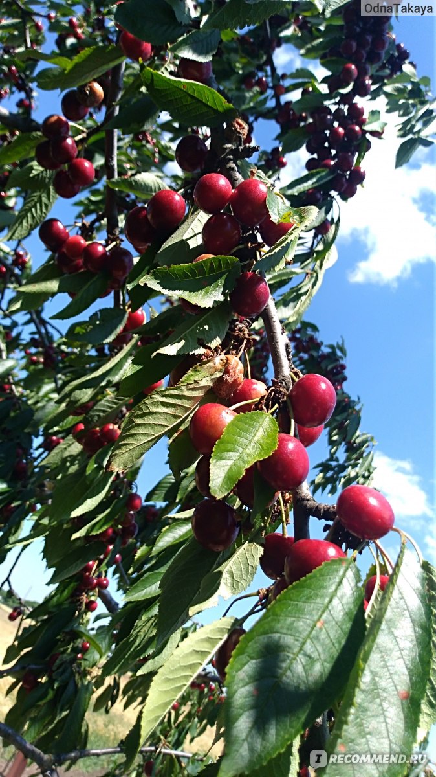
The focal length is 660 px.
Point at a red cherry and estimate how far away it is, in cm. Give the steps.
Pixel: (308, 557)
Edge pixels: (284, 568), (336, 544)
Size in pixels = √((336 − 284)² + (568 − 544)²) = 57 px
True size ≈ 2.0 cm
Depth = focal length × true size ÷ size in pixels = 660 × 2.0 ÷ 57 = 23.2 cm
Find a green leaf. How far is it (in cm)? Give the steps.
Pixel: (180, 672)
Edge pixels: (125, 766), (222, 618)
Size in pixels = √((222 − 125)² + (766 − 618)²) = 177 px
True size ≈ 7.1 cm
Depth = focal length × true size ÷ size in pixels = 660 × 7.1 ÷ 177 = 26.5 cm
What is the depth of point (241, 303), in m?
0.294
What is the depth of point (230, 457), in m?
0.233
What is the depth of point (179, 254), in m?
0.329
